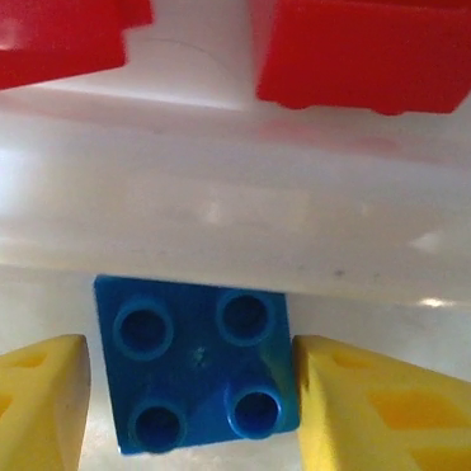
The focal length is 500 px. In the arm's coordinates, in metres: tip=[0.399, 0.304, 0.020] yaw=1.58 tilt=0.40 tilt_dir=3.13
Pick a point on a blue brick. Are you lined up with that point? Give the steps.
Blue brick: at (194, 357)
Where the gripper would land: (191, 360)
Offset right in the image ~ 0.000 m
Offset up in the image ~ 0.004 m
Image right, in the arm's axes = (cos(yaw), sin(yaw)) = (cos(1.58), sin(1.58)) = (-0.009, 1.000)
Image up, in the arm's axes = (-sin(yaw), cos(yaw)) = (-1.000, -0.009)
Move = offset right * image right + offset up * image up = 0.000 * (-0.009, 1.000) + 0.004 * (-1.000, -0.009) = (-0.004, 0.000) m
New position = tip + move = (0.399, 0.304) + (-0.004, 0.000) = (0.395, 0.304) m
Distance to move = sqrt((-0.004)**2 + 0.000**2) = 0.004 m
Lined up (within 0.02 m)? 0.004 < 0.02, so yes
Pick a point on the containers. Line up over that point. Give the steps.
Containers: at (163, 179)
Where the gripper would land: (191, 360)
Offset right in the image ~ -0.004 m
Offset up in the image ~ 0.036 m
Image right, in the arm's axes = (cos(yaw), sin(yaw)) = (cos(1.58), sin(1.58)) = (-0.009, 1.000)
Image up, in the arm's axes = (-sin(yaw), cos(yaw)) = (-1.000, -0.009)
Move = offset right * image right + offset up * image up = -0.004 * (-0.009, 1.000) + 0.036 * (-1.000, -0.009) = (-0.036, -0.004) m
New position = tip + move = (0.399, 0.304) + (-0.036, -0.004) = (0.363, 0.300) m
Distance to move = sqrt((-0.036)**2 + (-0.004)**2) = 0.036 m
Lined up before moving (within 0.02 m)? 0.036 >= 0.02, so no
